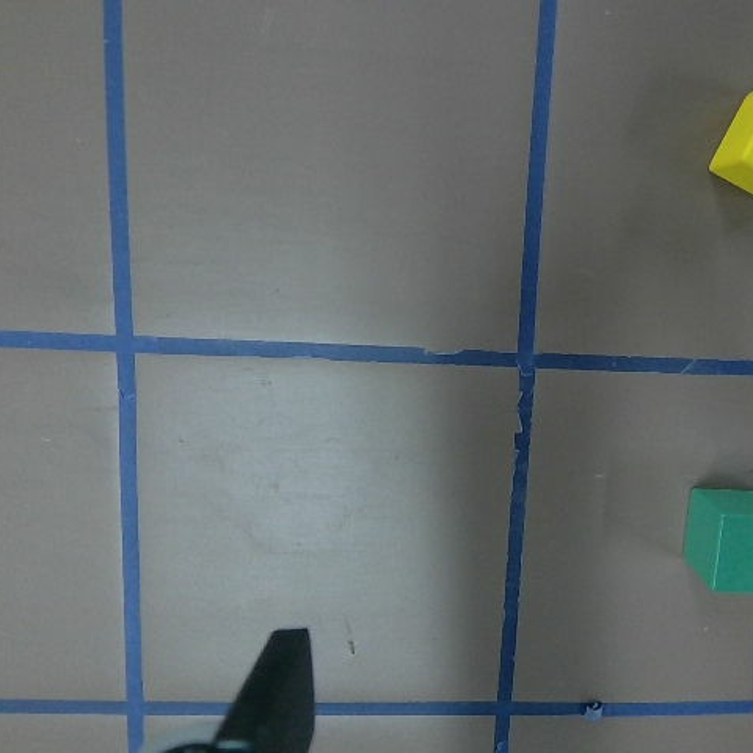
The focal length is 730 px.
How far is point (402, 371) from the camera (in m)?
0.447
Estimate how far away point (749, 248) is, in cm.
44.9
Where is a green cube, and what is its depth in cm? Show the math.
Pixel: (741, 534)
Edge pixels: (737, 591), (744, 491)
Apparent span = √((744 - 737)² + (591 - 491)²) = 100 px
Real span ≈ 6.3 cm
Distance = focal length × real span / apparent span = 730 × 6.3 / 100 = 46.0 cm
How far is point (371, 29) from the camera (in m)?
0.409
